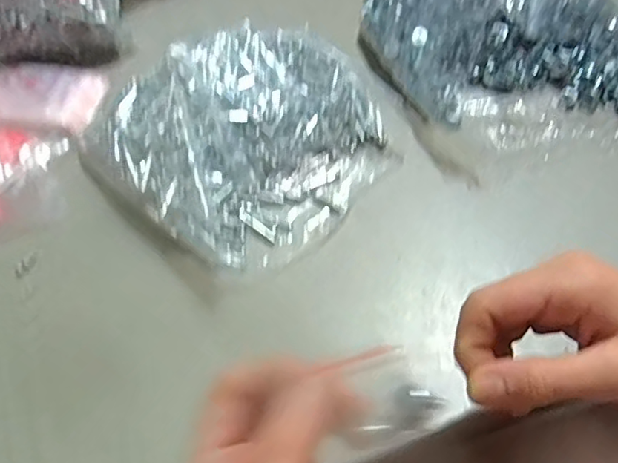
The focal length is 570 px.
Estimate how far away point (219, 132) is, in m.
0.420
